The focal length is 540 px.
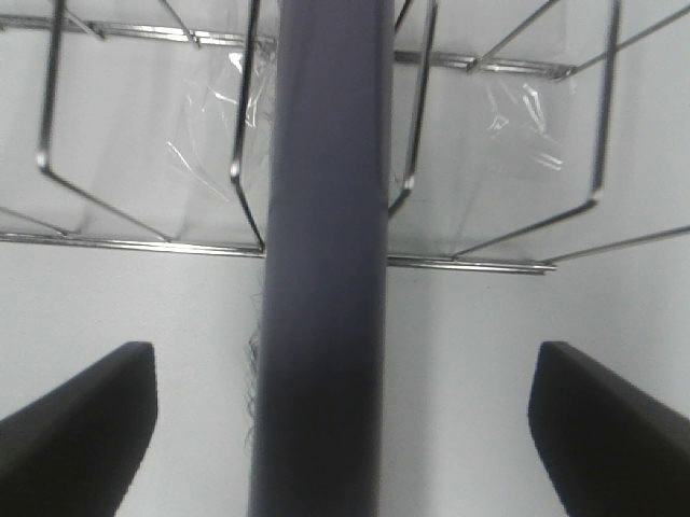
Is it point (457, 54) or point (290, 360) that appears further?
point (457, 54)

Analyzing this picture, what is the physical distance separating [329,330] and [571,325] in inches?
5.81

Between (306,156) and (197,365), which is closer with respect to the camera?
(306,156)

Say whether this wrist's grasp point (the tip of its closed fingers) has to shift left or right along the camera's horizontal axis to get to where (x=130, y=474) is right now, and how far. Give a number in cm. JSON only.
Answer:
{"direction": "left", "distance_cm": 4.3}

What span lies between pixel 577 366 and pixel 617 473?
0.066 ft

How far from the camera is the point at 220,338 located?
0.218m

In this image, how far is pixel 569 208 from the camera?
0.231 meters

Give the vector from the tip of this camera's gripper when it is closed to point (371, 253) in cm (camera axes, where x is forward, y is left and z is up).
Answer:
(0.2, -0.6, 2.8)

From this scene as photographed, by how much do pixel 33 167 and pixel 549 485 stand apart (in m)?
0.245

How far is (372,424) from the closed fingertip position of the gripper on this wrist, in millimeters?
12

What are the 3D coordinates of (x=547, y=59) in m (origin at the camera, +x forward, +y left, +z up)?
(0.232, -0.086, 0.077)

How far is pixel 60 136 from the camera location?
217 mm

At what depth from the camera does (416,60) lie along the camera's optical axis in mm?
229

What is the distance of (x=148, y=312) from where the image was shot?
0.710 feet

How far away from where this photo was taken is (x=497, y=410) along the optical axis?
0.737ft

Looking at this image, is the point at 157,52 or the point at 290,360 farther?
the point at 157,52

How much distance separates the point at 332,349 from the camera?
0.120 meters

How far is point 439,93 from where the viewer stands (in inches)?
9.01

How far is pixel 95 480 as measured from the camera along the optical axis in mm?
94

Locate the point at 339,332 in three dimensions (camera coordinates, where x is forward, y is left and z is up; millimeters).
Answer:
(120, 1, -21)

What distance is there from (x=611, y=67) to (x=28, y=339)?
0.868 ft

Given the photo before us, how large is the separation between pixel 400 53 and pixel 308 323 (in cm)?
14.8

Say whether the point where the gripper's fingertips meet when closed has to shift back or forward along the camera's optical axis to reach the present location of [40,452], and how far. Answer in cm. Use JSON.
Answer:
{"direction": "back", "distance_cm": 4.4}

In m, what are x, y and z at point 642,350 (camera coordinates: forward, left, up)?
(0.230, -0.125, -0.047)
